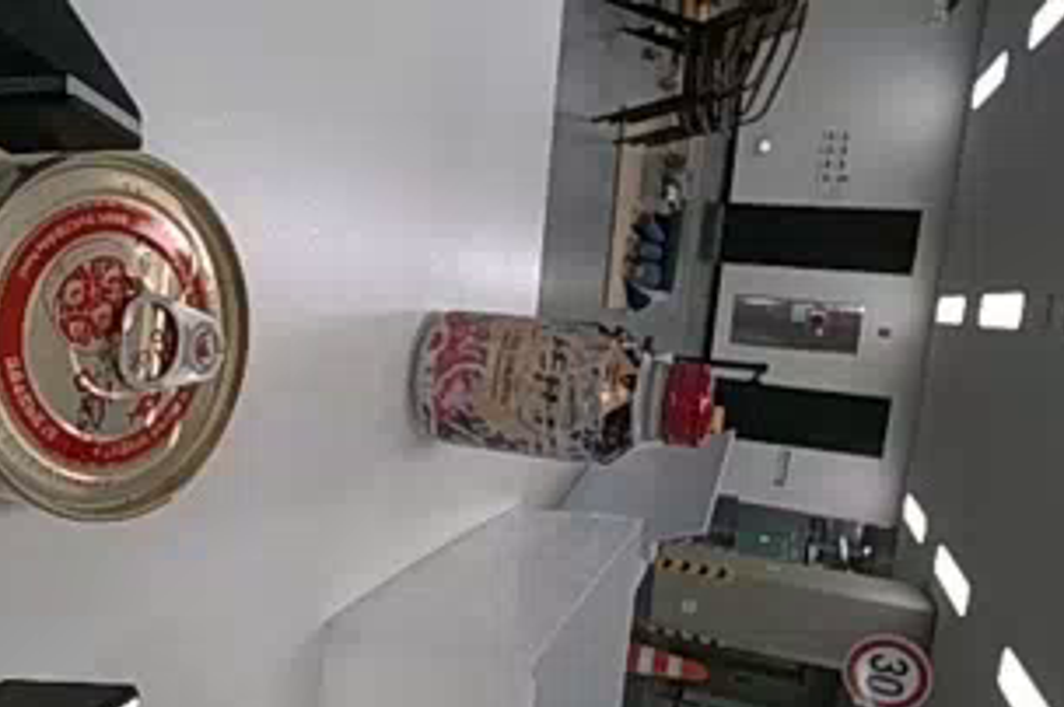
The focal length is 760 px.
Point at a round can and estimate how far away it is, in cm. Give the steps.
Pixel: (61, 299)
Edge pixels: (56, 159), (56, 512)
Size in pixels = 512 - 159 = 353 px
Real size ≈ 6.9 cm
Depth = focal length × real size / size in pixels = 760 × 6.9 / 353 = 14.9 cm
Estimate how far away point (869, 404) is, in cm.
906.4
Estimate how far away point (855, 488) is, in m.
9.17
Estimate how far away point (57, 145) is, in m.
0.15
